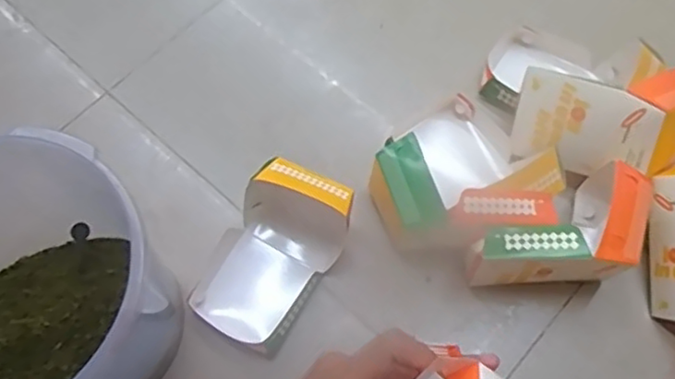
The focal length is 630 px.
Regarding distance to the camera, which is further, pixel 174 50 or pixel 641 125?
pixel 174 50

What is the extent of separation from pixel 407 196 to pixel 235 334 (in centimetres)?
22.8

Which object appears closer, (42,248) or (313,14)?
(42,248)

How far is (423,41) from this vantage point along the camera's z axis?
0.836 metres

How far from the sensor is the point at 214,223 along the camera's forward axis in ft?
2.363

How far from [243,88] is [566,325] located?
485 mm

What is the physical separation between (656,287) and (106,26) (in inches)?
29.88

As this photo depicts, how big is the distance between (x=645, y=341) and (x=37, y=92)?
795 millimetres

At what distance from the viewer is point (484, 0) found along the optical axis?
0.858 m

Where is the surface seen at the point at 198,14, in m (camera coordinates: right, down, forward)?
(-0.186, -0.237, 0.858)

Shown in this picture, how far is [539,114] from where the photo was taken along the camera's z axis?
0.715m

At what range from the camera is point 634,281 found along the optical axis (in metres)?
0.697

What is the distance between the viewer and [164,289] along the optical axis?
69.2 centimetres

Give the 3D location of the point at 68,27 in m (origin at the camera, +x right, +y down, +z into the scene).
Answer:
(-0.360, -0.218, 0.859)

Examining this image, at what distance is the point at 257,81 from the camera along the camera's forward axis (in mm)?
817

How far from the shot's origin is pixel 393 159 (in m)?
0.654

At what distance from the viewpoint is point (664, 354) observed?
0.678m

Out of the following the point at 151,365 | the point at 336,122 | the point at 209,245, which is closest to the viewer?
the point at 151,365

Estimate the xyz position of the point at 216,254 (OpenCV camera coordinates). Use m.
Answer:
(-0.135, 0.073, 0.711)

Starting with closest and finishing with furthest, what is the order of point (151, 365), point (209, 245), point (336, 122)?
point (151, 365) → point (209, 245) → point (336, 122)

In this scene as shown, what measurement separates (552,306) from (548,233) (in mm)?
122

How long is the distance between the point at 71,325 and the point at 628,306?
23.05 inches
